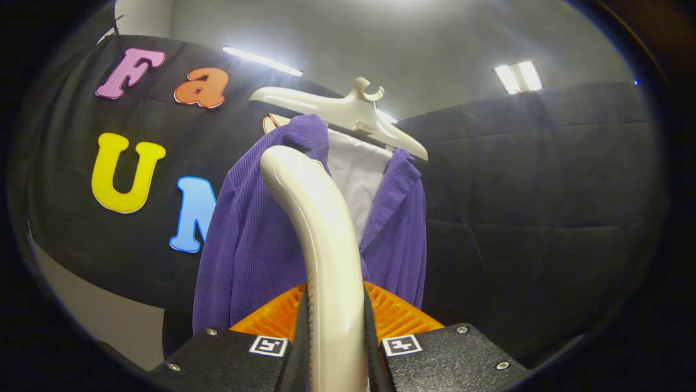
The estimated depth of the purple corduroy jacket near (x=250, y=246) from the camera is 224 mm.
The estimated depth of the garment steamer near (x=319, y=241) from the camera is 119 mm.
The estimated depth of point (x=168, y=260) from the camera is 539 mm.
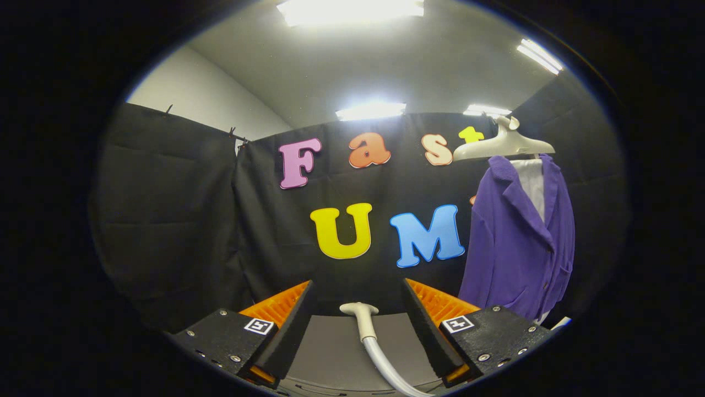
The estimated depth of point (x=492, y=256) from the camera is 281 mm.
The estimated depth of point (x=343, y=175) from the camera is 935 mm.
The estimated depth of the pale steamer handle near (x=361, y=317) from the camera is 380 mm.
